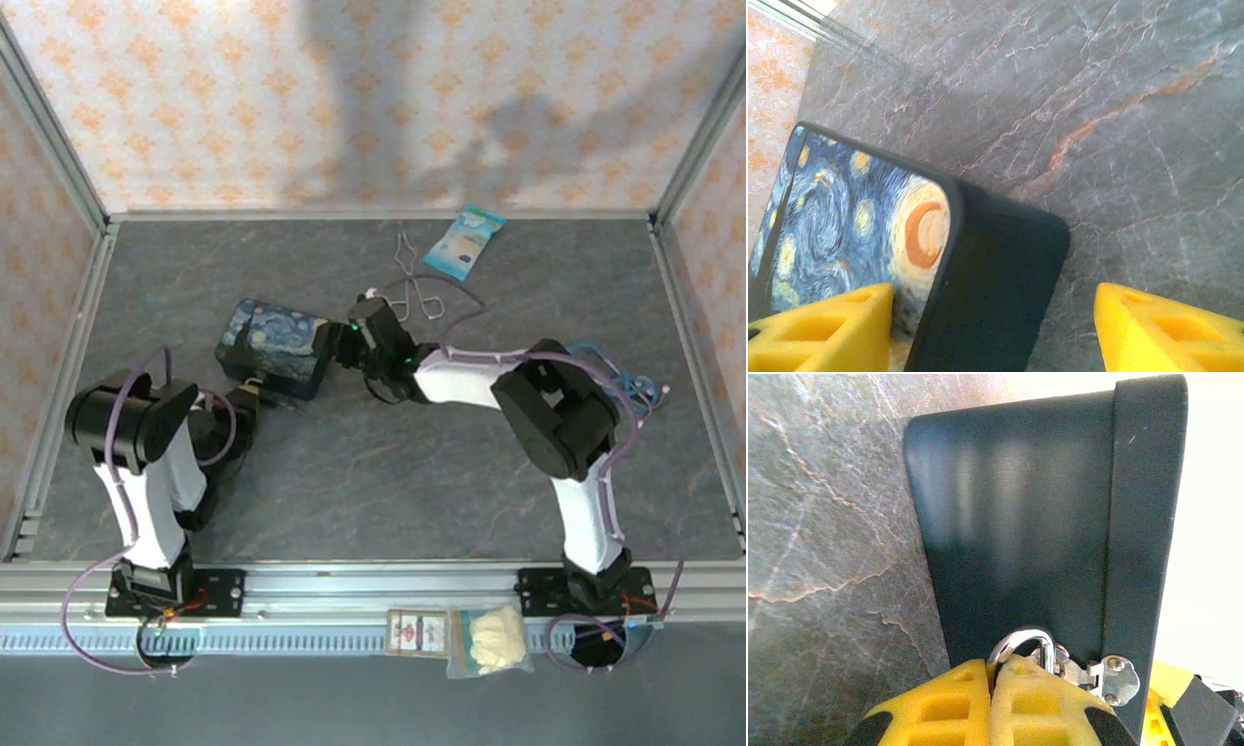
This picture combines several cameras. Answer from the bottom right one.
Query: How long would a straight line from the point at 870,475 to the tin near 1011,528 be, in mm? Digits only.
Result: 41
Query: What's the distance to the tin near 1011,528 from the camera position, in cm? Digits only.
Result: 8.9
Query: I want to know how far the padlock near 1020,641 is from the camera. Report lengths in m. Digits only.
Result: 0.089
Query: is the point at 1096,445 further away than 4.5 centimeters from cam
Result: yep
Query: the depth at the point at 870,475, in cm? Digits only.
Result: 8.0
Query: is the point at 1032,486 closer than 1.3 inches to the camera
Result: nope
